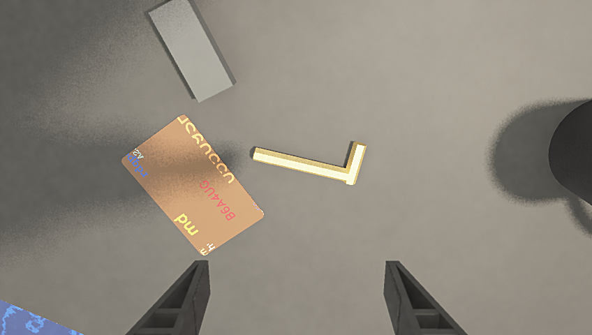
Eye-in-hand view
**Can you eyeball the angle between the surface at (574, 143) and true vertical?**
0 degrees

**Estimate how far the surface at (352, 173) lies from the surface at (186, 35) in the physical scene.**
12.9 cm

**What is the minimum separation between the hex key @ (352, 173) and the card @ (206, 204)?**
1.8 cm

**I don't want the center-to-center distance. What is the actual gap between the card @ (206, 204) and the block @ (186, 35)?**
1.6 cm

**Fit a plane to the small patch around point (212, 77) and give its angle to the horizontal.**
0 degrees

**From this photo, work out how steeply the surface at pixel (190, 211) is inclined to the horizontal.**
0 degrees

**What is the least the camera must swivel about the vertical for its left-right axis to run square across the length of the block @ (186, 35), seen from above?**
27 degrees

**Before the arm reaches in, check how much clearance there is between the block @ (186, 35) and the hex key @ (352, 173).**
4.2 cm

